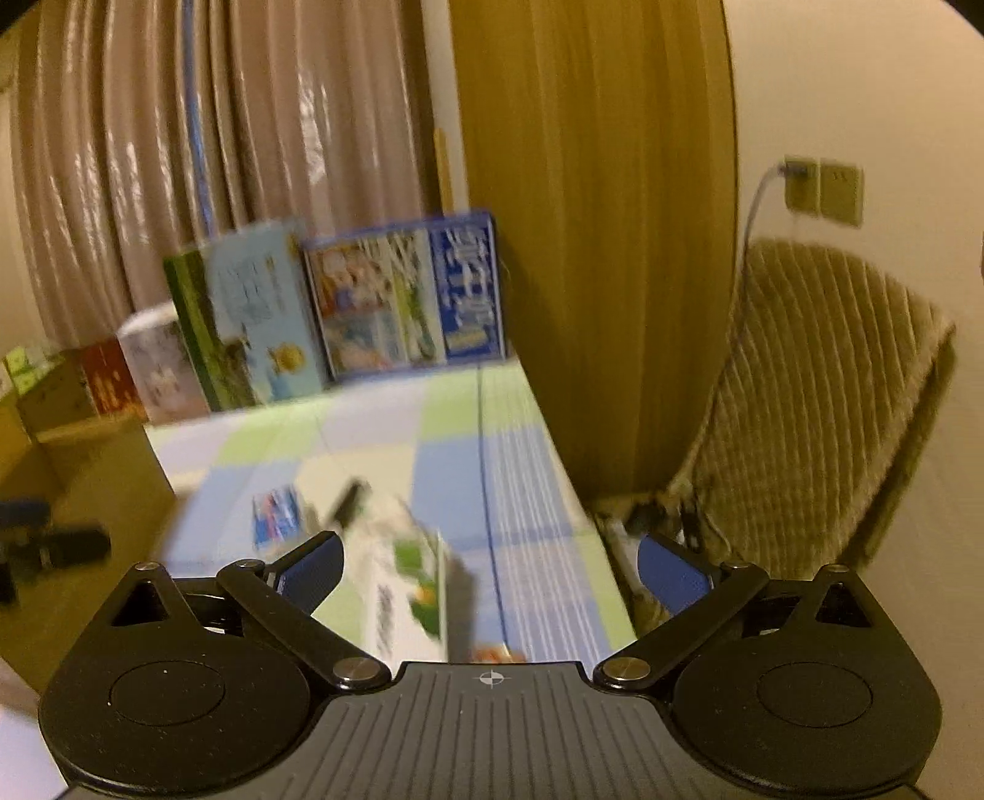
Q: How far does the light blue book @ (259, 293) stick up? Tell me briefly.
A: Its top is 26 centimeters up.
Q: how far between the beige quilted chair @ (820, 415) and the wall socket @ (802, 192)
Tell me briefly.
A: Roughly 36 centimeters in a straight line.
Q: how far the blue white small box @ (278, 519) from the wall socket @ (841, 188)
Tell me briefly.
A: About 83 centimeters.
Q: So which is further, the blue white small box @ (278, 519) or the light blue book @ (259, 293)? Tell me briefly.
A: The light blue book is deeper.
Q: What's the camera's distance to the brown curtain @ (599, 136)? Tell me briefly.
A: Around 63 centimeters.
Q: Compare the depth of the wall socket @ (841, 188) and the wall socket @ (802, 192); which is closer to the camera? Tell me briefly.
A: That's the wall socket @ (841, 188).
